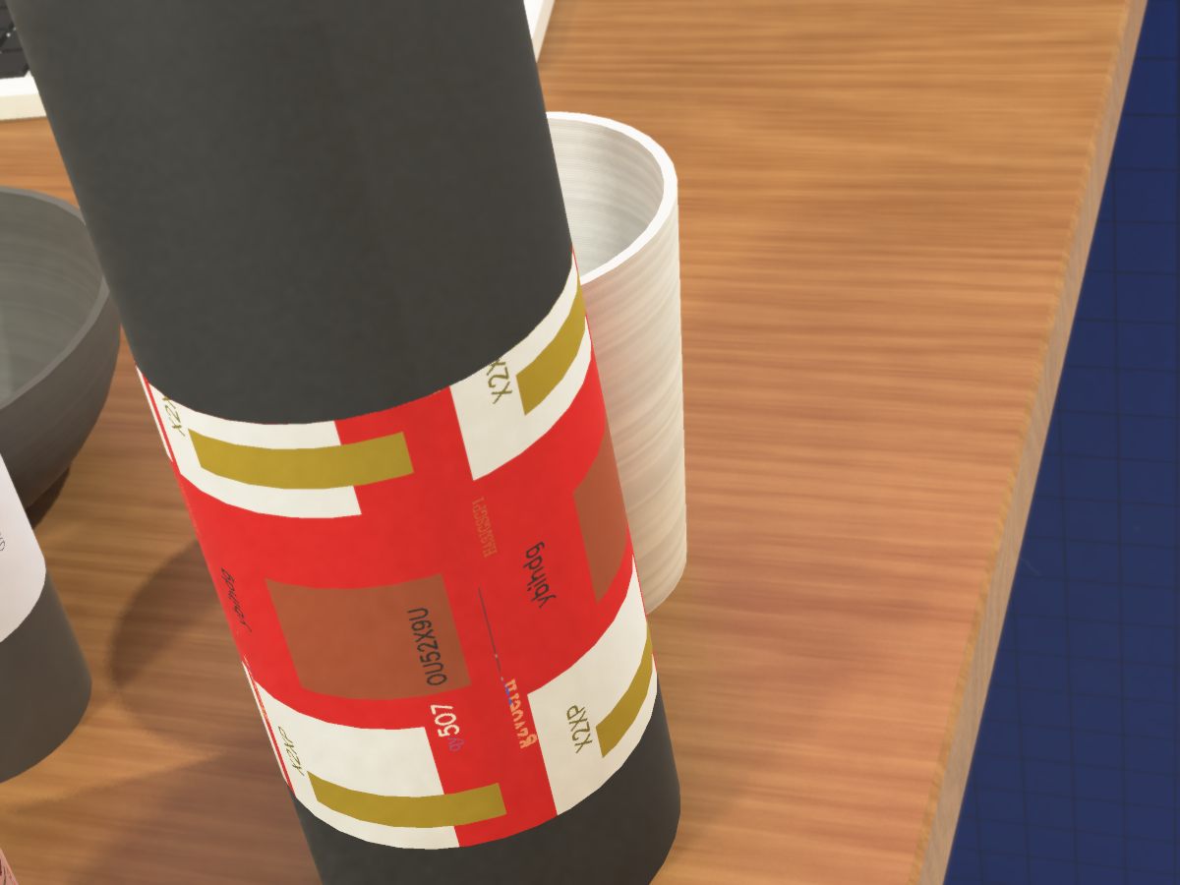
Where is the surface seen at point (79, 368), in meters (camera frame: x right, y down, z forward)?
(-0.140, -0.020, 0.603)

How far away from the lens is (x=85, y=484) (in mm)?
654

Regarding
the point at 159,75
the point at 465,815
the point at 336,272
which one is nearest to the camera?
the point at 159,75

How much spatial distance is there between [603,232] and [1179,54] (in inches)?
17.54

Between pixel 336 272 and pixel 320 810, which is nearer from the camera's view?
pixel 336 272

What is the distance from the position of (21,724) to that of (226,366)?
0.660ft

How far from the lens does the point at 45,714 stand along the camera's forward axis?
0.559 m

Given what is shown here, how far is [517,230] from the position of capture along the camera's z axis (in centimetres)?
39.3

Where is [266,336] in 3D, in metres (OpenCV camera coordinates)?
(-0.056, -0.018, 0.382)

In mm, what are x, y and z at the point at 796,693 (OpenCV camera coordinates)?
(51, 62, 538)

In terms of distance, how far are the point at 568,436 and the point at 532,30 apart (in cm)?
41.2

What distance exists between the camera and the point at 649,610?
56.9 centimetres

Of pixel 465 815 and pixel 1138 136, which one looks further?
pixel 1138 136

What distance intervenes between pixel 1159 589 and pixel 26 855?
0.711 meters

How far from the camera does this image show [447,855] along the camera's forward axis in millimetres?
465

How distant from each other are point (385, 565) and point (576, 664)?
54mm

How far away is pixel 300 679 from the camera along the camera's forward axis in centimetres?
44.2

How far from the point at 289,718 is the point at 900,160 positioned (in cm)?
34.7

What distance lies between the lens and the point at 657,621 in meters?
0.567

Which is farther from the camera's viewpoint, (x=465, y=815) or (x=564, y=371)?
(x=465, y=815)

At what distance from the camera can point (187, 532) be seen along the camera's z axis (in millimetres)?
627

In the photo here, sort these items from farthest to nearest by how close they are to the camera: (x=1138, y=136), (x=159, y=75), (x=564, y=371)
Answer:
(x=1138, y=136) → (x=564, y=371) → (x=159, y=75)

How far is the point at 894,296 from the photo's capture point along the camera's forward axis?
26.06 inches
